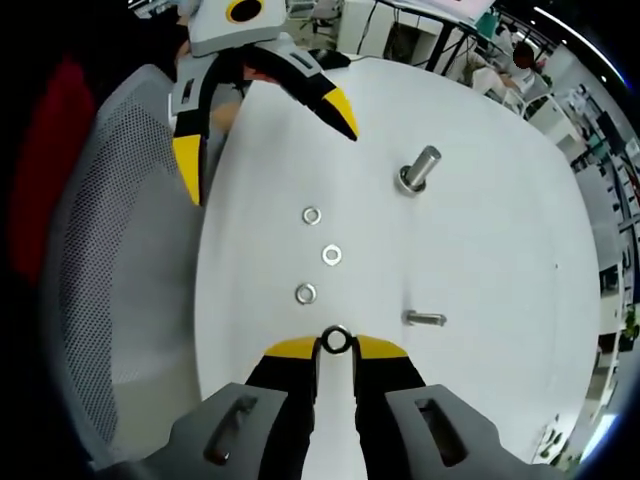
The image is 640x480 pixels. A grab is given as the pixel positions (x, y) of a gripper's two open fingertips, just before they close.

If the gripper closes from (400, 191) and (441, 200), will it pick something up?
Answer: No

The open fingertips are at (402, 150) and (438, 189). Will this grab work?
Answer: Yes

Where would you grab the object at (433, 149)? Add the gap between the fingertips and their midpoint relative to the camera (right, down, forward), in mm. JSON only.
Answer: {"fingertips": [[404, 158], [434, 183]], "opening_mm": 41, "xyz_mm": [96, -77, 199]}

